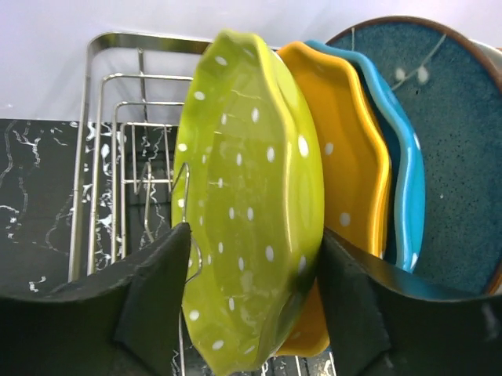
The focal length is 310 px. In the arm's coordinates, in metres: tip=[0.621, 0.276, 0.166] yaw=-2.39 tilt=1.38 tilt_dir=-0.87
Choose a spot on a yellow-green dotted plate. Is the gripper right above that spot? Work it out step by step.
Yellow-green dotted plate: pixel (248, 144)
Spot straight below the gripper: (250, 231)
Error right in the image ~ -0.006 m
Error up in the image ~ 0.037 m
Image right, in the arm's axes = (cos(yaw), sin(yaw)) = (cos(-2.39), sin(-2.39)) = (-0.731, -0.683)
Image up, in the arm's axes = (-sin(yaw), cos(yaw)) = (0.683, -0.731)
Move = error right * image right + error up * image up = -0.006 * (-0.731, -0.683) + 0.037 * (0.683, -0.731) = (0.030, -0.023) m
Target = tip + move = (0.621, 0.276) + (0.030, -0.023) = (0.651, 0.253) m
Distance to move = sqrt(0.030**2 + (-0.023)**2) = 0.038 m
Lined up (within 0.02 m)? 0.038 >= 0.02, so no
